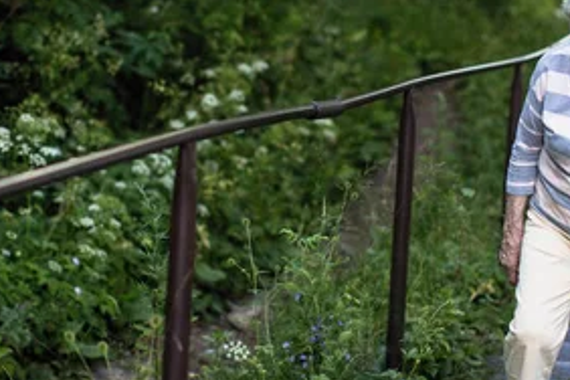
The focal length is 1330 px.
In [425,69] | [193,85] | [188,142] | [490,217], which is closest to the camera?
[188,142]

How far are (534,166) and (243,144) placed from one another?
413 centimetres

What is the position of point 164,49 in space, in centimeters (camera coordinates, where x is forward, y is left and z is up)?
(808, 72, 85)

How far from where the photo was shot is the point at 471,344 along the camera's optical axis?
16.5ft

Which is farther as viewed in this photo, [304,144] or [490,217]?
[304,144]

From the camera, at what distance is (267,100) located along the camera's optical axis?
29.5 feet

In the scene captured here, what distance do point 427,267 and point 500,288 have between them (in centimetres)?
59

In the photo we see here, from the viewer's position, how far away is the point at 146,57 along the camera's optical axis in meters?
7.99

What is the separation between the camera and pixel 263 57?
8945 mm

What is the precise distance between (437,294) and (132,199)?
216 centimetres

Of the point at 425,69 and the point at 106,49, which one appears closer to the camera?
the point at 106,49

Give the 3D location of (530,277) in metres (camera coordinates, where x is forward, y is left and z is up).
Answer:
(3.96, -0.73, -0.26)

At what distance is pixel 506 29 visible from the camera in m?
13.6

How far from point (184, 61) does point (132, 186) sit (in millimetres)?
1903

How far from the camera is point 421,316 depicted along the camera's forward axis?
4784mm

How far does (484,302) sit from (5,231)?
211 cm

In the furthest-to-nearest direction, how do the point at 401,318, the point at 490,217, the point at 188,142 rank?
the point at 490,217 > the point at 401,318 > the point at 188,142

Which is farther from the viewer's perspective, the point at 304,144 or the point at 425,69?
the point at 425,69

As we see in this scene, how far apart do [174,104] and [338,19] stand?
3.51m

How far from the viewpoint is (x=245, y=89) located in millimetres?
8127

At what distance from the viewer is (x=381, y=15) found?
12194 mm

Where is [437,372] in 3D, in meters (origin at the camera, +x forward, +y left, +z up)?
(4.76, -0.55, -0.65)

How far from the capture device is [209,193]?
7153 mm
